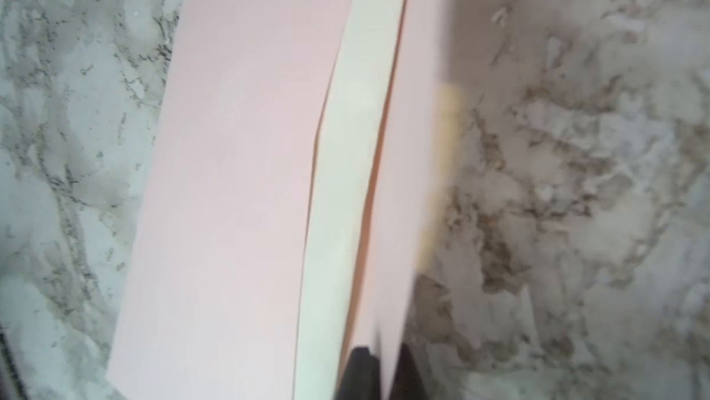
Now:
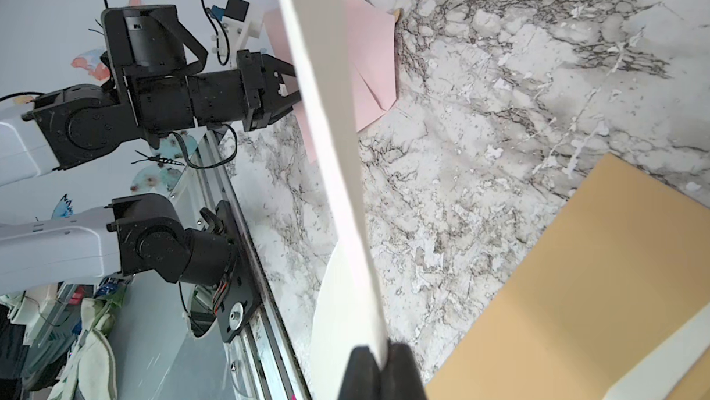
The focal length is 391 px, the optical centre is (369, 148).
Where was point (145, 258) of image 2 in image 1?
moved
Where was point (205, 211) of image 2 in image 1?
out of view
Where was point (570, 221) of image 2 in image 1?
out of view
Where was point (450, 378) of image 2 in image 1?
out of view
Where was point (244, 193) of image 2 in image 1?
out of view
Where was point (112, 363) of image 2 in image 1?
out of view
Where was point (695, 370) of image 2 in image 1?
out of view
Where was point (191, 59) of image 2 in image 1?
out of view
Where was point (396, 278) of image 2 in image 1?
hidden
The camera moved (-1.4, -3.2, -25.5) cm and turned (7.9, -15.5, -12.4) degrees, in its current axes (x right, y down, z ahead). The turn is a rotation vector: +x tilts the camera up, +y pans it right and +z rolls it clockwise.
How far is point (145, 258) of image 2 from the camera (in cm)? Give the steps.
In image 1: it moved, so can't triangulate
Depth ≈ 42.8 cm
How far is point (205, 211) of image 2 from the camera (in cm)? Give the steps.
In image 1: out of view, so can't triangulate
Depth ≈ 59.1 cm
